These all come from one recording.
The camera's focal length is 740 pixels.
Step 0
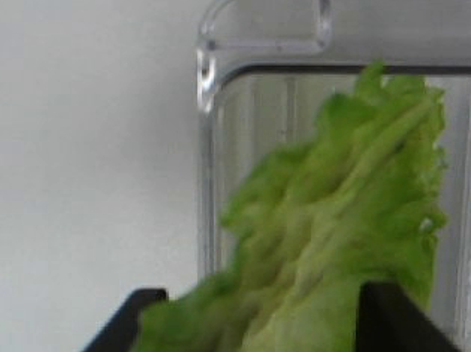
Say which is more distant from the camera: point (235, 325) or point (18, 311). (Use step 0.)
point (18, 311)
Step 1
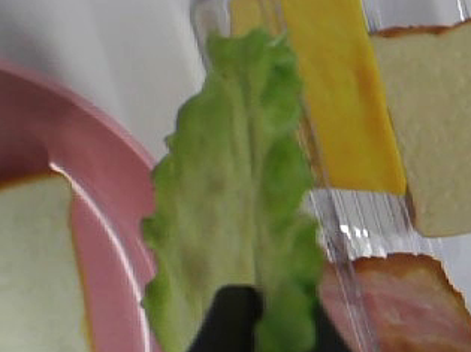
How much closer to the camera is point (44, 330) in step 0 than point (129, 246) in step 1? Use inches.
2.5 inches
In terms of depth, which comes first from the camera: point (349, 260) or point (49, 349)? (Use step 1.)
point (49, 349)
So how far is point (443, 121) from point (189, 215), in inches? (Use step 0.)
2.5 inches
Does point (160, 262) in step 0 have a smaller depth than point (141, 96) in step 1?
yes
